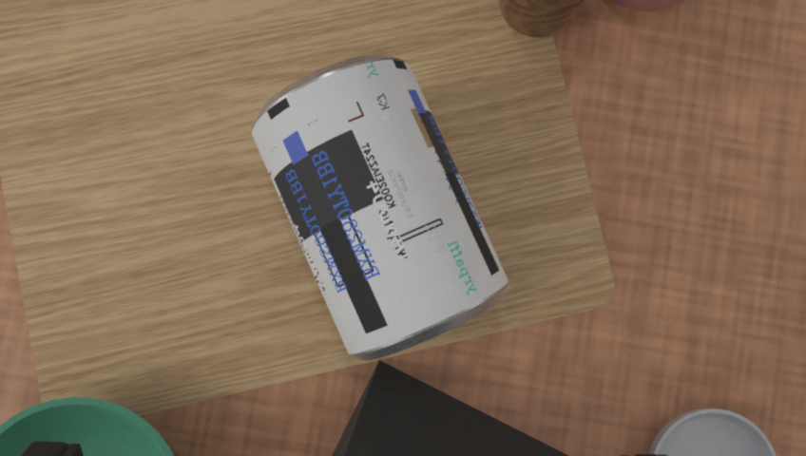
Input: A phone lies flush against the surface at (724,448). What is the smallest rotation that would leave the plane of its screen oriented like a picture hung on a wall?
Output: 90 deg
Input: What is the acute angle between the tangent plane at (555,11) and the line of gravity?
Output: 0 deg
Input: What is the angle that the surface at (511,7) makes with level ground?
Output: 90 deg
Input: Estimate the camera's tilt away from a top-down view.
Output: 5 deg
